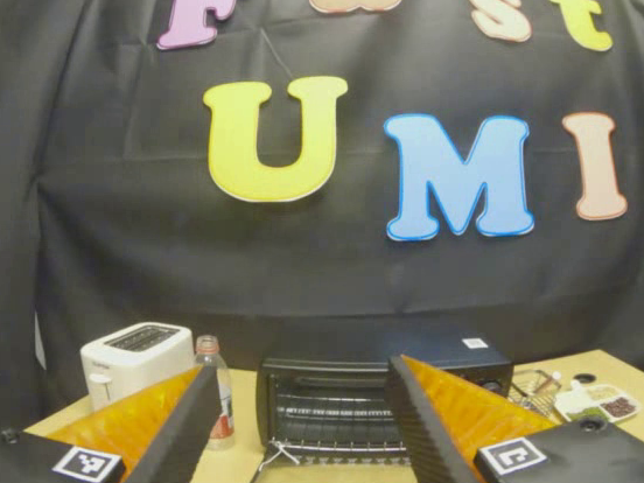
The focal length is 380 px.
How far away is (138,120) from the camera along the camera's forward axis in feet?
2.822

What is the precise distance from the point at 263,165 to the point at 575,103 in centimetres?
86.8

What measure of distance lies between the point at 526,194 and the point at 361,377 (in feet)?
2.104

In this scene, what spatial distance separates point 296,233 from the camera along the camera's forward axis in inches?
32.73

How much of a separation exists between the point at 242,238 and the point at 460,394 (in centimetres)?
76.4

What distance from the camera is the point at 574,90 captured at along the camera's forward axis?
2.557 ft

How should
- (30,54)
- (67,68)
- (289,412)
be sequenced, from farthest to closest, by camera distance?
(67,68)
(30,54)
(289,412)

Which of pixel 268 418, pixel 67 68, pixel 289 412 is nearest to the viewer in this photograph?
pixel 268 418

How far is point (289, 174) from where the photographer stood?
821mm

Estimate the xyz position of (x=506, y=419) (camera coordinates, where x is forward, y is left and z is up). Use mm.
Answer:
(91, -57, -63)

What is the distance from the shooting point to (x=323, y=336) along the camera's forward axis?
606 millimetres

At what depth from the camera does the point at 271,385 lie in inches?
19.25

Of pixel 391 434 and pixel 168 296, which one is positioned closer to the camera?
pixel 391 434

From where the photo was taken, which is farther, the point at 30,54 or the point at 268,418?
the point at 30,54

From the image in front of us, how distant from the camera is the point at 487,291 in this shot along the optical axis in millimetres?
808

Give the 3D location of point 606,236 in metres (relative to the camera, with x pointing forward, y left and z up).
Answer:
(0.778, -0.753, -0.012)

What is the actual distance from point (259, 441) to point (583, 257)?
86.7 centimetres

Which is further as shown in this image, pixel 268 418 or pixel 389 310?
pixel 389 310

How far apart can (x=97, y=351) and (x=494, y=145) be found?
956 millimetres

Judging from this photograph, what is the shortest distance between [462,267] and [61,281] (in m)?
1.045

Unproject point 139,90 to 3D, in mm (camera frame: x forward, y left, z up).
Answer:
(865, 505, 468)

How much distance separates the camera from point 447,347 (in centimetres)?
53.1

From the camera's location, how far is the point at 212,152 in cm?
83.5
